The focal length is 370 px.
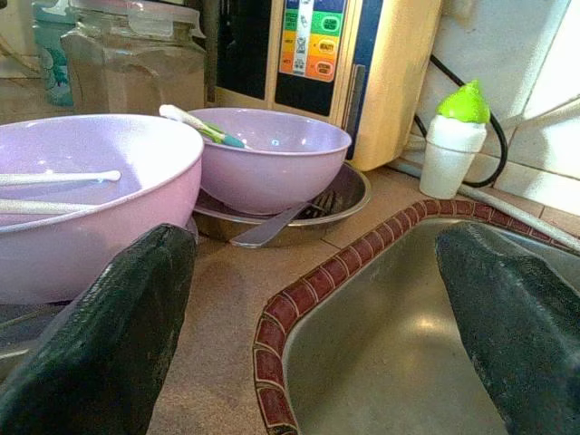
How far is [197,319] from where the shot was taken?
191 mm

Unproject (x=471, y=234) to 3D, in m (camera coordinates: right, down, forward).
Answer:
(0.043, 0.005, 0.086)

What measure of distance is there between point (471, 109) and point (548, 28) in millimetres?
132

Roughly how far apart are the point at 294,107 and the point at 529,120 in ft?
0.845

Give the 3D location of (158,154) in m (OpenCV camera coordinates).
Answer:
(-0.083, -0.038, 0.231)

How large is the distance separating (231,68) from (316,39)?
0.123 m

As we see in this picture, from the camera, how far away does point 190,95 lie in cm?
38.4

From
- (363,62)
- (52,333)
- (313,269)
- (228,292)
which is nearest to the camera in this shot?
(52,333)

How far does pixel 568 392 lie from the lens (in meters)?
0.057

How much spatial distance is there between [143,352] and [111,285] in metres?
0.014

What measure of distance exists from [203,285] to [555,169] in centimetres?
39.6

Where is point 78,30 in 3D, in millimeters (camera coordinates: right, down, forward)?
(-197, -171, 337)

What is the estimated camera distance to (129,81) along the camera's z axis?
33.7 centimetres

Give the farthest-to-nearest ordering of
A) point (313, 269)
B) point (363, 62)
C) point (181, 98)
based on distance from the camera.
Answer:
point (181, 98)
point (363, 62)
point (313, 269)

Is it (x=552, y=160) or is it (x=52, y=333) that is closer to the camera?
(x=52, y=333)

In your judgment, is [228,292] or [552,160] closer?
[228,292]

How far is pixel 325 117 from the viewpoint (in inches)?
14.35

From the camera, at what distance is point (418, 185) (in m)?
0.412

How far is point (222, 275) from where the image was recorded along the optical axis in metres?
0.226

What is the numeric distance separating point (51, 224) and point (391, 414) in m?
0.313

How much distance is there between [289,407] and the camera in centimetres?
15.8

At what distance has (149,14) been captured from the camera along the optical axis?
327mm

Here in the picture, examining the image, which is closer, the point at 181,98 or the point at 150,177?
the point at 150,177
